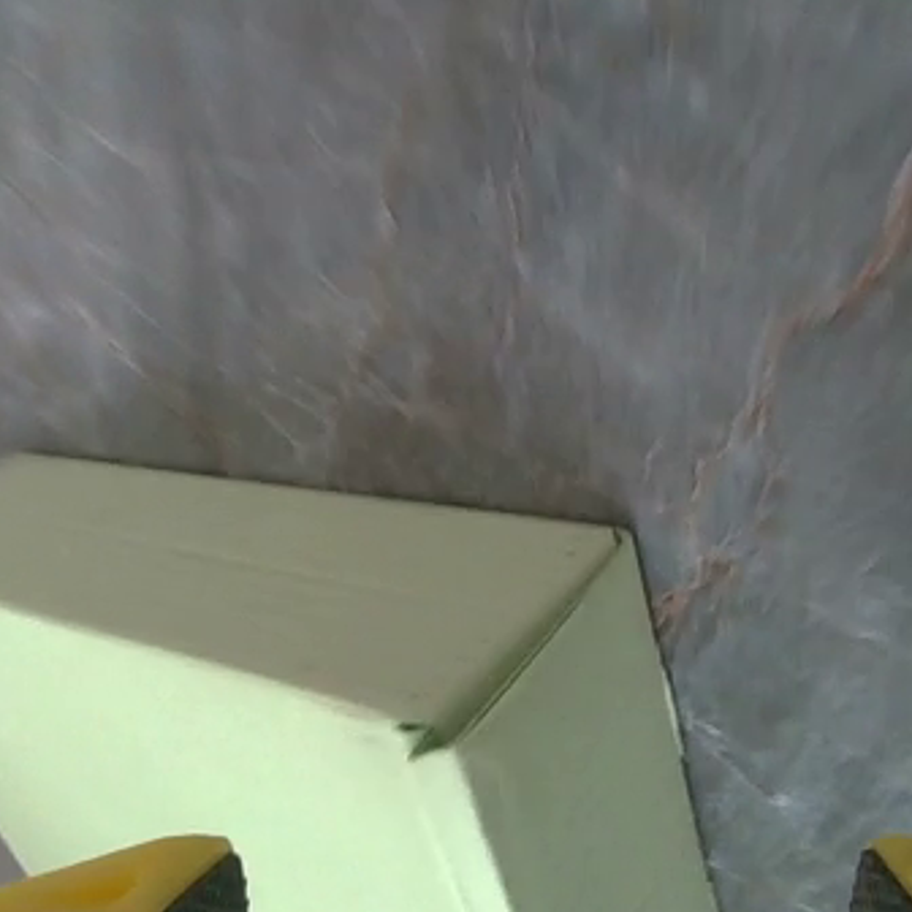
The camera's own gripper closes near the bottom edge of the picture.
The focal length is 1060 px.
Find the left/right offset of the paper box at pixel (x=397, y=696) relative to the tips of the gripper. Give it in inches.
In the left-right direction, the paper box at pixel (x=397, y=696) is displaced from the claw by 0.6 inches left.
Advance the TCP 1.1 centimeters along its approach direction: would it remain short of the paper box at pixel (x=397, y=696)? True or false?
True.
